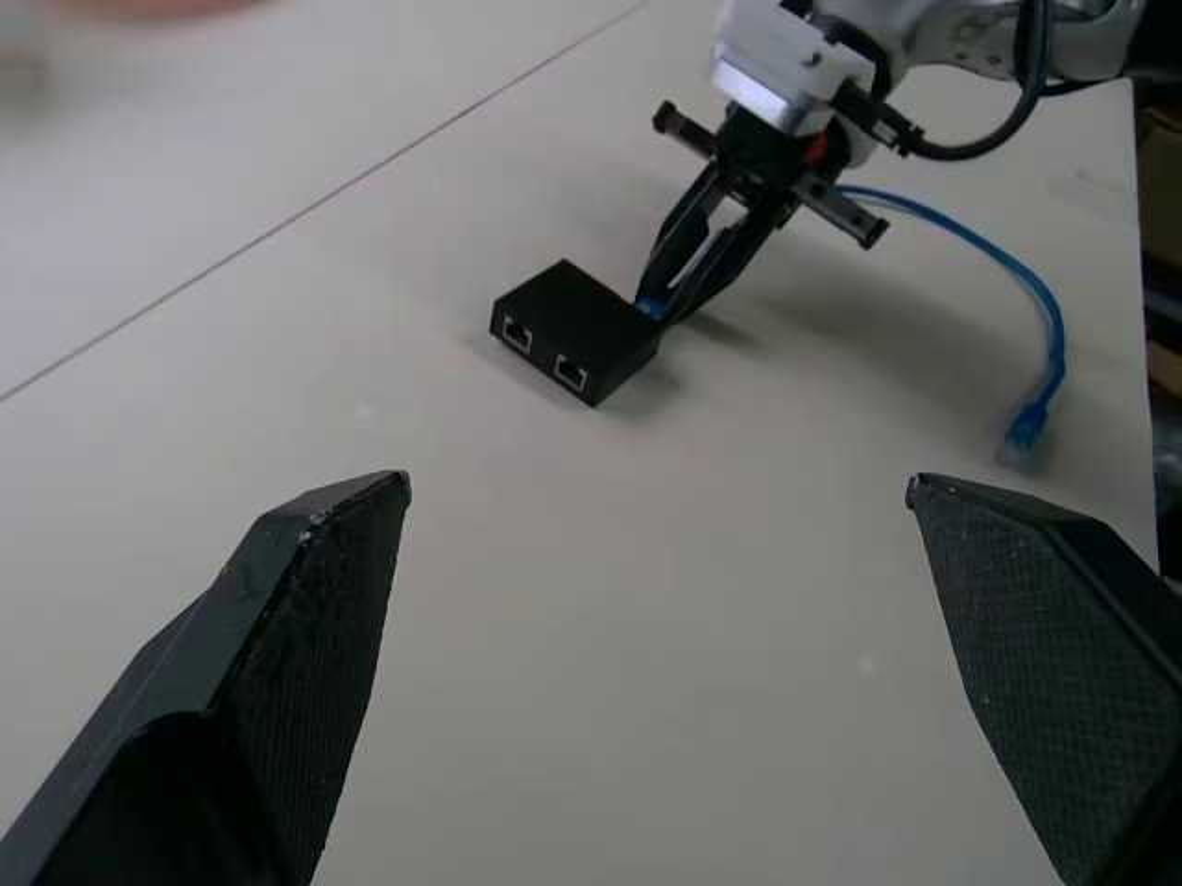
Q: Jaw opening for the small black box? [inches]
A: Approximately 2.3in.
Q: I'd like the distance from the camera to the small black box. [inches]
A: Approximately 11.4in.
